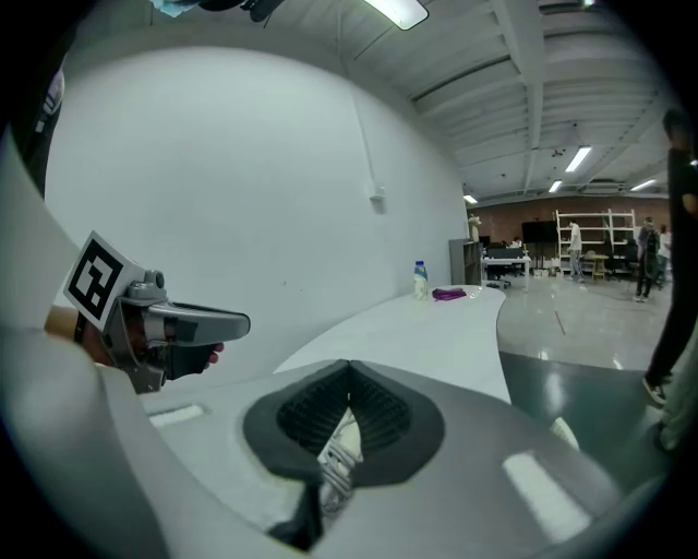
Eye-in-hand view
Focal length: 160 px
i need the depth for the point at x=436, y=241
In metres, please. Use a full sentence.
From the viewpoint of this photo, the point at x=436, y=241 is 1.276 m away.
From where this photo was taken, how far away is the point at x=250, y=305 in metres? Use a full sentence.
The point at x=250, y=305 is at a depth of 0.478 m.
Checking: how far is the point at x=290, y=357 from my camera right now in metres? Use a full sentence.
Seen from the camera, the point at x=290, y=357 lies at a depth of 0.464 m.
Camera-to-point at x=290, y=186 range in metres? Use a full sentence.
The depth of the point at x=290, y=186 is 0.542 m.
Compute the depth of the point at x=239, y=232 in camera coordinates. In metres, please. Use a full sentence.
The z-distance from the camera to the point at x=239, y=232 is 0.450 m.
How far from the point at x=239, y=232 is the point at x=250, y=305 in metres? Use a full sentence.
The distance from the point at x=250, y=305 to the point at x=239, y=232 is 0.236 m.
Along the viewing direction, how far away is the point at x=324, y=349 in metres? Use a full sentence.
From where the picture was taken, the point at x=324, y=349 is about 0.491 m away.
